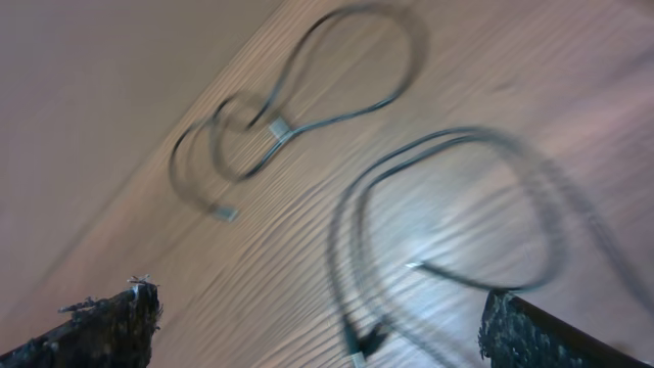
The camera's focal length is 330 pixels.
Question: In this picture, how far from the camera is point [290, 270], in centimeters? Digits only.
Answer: 38.4

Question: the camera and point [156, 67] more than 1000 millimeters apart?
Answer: no

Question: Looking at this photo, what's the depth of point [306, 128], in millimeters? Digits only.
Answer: 414

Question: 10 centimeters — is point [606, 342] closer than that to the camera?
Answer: no

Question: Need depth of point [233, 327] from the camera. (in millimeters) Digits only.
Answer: 405

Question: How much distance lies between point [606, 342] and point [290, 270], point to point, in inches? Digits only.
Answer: 11.3

